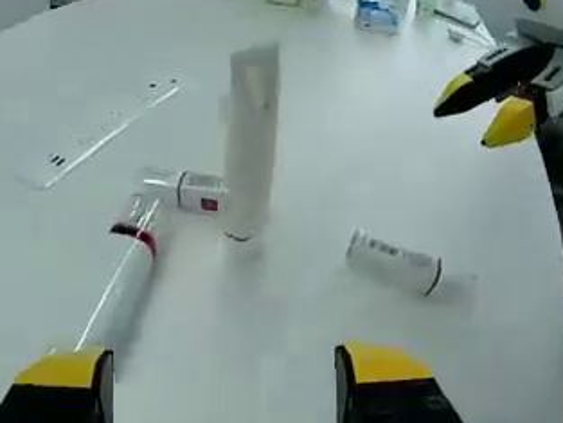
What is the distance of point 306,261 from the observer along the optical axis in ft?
1.089

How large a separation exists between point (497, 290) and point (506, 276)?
0.026 metres

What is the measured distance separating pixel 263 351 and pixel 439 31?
3.409 feet

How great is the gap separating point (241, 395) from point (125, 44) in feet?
2.099

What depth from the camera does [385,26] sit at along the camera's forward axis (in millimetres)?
814

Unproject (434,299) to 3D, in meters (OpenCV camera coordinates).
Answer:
(0.139, 0.080, 0.318)

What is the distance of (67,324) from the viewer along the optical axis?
0.252m

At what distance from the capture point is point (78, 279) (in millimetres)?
281

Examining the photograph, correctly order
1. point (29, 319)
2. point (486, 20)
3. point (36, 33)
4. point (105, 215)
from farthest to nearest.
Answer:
point (486, 20) > point (36, 33) > point (105, 215) > point (29, 319)

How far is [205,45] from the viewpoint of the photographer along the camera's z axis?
0.640m

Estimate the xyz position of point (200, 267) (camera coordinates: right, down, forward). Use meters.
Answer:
(-0.067, 0.047, 0.311)

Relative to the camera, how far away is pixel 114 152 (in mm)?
398

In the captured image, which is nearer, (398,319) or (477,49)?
(398,319)

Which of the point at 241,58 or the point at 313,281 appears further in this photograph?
the point at 313,281

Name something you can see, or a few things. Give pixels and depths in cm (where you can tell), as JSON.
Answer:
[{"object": "small bottle", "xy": [187, 191], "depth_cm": 33.9}, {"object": "tall white tube", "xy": [250, 139], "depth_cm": 23.4}, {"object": "white power strip", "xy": [103, 130], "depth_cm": 42.4}, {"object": "red band", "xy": [148, 240]}, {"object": "short white tube", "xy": [398, 261], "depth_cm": 30.9}]

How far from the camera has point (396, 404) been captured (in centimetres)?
8.1

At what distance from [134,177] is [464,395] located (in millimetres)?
375

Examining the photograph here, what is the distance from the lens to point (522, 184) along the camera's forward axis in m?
0.462
